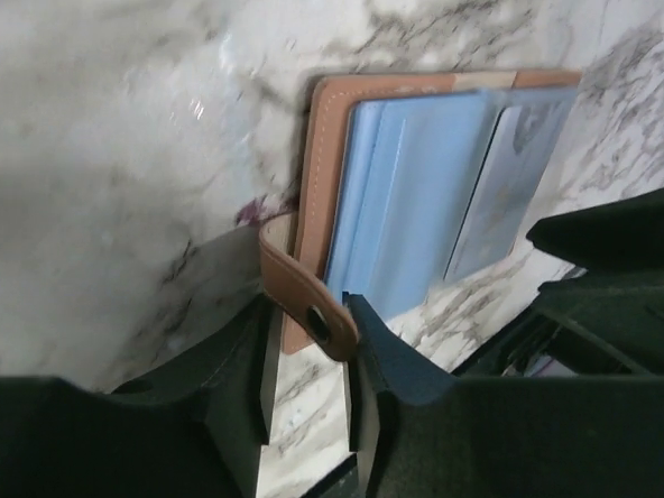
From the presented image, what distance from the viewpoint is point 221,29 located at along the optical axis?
0.096 meters

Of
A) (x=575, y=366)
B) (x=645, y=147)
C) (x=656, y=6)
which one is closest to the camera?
(x=656, y=6)

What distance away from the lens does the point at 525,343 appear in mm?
407

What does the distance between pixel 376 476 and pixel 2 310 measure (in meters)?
0.087

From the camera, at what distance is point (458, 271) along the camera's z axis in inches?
8.47

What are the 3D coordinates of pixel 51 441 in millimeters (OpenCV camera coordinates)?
(-21, 15, 33)

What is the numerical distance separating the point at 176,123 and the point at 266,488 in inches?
7.85

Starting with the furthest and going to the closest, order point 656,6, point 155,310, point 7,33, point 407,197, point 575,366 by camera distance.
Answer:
point 575,366 → point 656,6 → point 407,197 → point 155,310 → point 7,33

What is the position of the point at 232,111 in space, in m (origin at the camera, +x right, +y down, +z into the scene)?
(-0.024, -0.034, 0.107)

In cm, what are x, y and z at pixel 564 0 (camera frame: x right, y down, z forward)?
(9.5, -10.1, 17.7)

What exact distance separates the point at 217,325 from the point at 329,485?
0.204 meters

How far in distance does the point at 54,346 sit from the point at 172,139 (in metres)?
0.059

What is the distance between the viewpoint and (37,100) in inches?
3.16

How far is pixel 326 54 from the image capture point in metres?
0.116

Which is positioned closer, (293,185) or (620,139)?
(293,185)

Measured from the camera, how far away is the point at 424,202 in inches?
6.42

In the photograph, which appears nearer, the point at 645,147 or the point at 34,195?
the point at 34,195

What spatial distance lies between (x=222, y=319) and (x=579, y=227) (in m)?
0.156

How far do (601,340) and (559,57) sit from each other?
0.410 ft

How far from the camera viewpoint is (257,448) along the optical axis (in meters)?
0.105

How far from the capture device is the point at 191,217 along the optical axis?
11.5 centimetres

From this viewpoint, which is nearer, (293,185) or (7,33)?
(7,33)

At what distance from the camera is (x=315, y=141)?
0.121 meters
